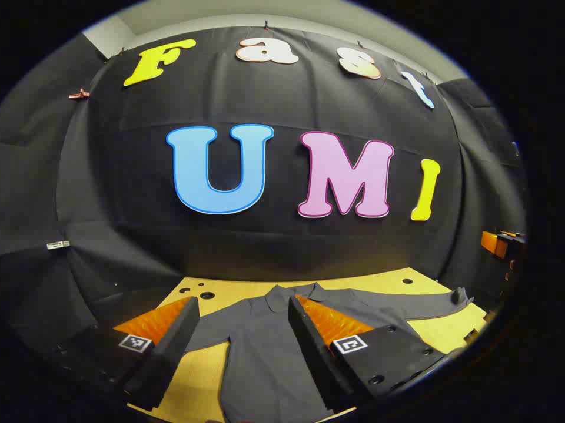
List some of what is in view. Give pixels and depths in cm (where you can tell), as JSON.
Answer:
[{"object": "black cloth wall", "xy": [281, 247], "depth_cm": 63.6}, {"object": "yellow wooden table", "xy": [198, 382]}, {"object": "dark grey long-sleeved shirt", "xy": [254, 346], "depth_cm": 31.7}]

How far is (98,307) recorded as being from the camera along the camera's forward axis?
36.0cm

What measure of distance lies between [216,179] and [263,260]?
36.0 centimetres

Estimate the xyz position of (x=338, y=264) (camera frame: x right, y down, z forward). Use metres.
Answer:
(0.225, 0.231, 0.693)

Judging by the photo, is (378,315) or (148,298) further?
(148,298)

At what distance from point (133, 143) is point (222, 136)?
31.8cm

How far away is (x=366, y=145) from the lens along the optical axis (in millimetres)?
563

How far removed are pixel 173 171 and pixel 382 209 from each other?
72.7cm

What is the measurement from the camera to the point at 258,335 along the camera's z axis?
1.212 ft

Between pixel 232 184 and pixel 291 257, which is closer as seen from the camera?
pixel 232 184

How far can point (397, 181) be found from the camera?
2.021 ft

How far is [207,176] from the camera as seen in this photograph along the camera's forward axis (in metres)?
0.52

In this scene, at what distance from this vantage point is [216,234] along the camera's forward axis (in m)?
0.59

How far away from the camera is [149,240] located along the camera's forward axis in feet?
1.84

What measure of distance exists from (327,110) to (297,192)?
33.2 centimetres

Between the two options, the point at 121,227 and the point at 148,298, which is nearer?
the point at 121,227

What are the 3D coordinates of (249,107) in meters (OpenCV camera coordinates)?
(-0.083, -0.360, 0.484)

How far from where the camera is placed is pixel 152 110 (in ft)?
1.39
